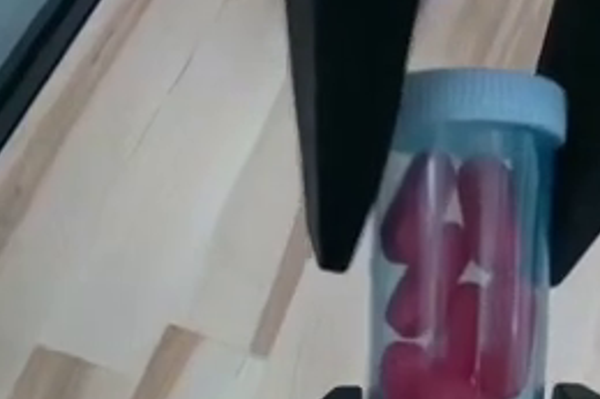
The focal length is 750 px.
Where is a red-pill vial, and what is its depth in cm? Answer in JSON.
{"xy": [458, 270], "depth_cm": 9.4}
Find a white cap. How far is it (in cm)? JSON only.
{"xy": [499, 98], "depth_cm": 9.3}
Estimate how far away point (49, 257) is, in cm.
31.0
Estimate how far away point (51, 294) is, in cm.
30.5
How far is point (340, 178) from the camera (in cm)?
9.1
